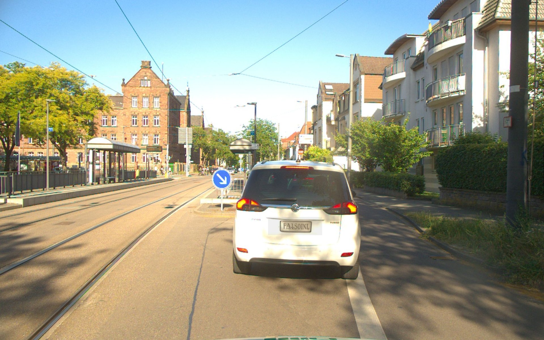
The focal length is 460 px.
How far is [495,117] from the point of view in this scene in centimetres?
2393

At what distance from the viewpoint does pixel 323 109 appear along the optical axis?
220ft

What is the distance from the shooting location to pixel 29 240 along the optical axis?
9694mm

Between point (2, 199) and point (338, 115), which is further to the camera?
point (338, 115)

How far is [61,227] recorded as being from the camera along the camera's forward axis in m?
11.8

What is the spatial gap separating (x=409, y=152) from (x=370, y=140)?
104 inches

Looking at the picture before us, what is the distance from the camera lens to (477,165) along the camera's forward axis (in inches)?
632

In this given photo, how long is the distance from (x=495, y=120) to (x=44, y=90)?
158 feet

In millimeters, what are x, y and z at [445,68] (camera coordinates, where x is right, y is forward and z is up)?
(10514, 28453, 5833)

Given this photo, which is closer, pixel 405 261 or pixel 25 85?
pixel 405 261

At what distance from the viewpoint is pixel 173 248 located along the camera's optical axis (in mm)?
8771

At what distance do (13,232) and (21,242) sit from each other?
69.3 inches

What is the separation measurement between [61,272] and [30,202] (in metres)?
12.6

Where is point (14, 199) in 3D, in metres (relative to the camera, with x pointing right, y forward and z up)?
(-9.89, 17.26, -1.14)

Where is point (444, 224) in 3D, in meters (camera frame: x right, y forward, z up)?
(3.92, 10.70, -1.28)

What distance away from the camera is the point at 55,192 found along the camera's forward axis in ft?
71.3

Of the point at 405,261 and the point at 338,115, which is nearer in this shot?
the point at 405,261

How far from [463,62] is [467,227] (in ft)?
65.4

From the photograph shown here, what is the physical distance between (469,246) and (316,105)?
6732 cm

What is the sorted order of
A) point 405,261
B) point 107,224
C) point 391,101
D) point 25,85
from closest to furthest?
point 405,261, point 107,224, point 391,101, point 25,85

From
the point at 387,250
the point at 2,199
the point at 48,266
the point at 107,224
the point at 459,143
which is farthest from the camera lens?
the point at 459,143

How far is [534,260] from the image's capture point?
6603 mm

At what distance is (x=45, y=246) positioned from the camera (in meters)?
8.95
